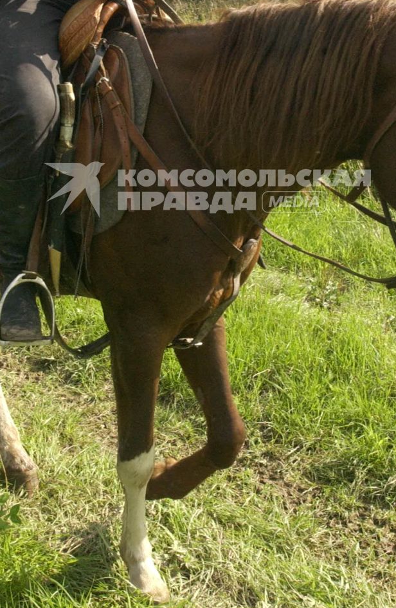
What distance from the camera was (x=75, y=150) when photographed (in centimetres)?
255

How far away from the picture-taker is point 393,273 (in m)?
5.00

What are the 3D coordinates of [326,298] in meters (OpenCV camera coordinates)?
(0.82, -0.04, 4.79)

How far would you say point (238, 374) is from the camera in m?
4.02

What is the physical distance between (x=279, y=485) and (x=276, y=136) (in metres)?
1.73

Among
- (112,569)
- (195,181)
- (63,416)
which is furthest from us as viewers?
(63,416)

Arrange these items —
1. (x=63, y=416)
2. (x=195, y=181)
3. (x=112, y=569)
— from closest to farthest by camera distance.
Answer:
(x=195, y=181) → (x=112, y=569) → (x=63, y=416)

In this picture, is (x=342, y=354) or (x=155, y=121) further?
(x=342, y=354)

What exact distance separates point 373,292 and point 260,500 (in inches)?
79.2

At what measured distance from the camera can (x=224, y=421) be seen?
9.52 ft

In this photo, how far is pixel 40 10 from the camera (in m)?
2.64

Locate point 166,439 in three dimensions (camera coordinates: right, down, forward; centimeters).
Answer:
(-15, 63, 371)

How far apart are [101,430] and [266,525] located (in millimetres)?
1065

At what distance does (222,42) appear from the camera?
7.82 feet

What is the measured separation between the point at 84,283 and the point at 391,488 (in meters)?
1.61

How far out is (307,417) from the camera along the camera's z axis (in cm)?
370

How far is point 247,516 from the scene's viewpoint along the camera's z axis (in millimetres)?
3192

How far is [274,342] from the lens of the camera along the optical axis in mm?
4137

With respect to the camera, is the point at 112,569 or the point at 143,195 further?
the point at 112,569

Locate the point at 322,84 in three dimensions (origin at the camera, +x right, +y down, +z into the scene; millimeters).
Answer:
(373, -655, 2158)

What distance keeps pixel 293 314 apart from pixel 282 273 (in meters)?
0.80

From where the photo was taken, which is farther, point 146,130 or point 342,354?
point 342,354

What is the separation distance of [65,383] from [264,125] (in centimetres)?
238
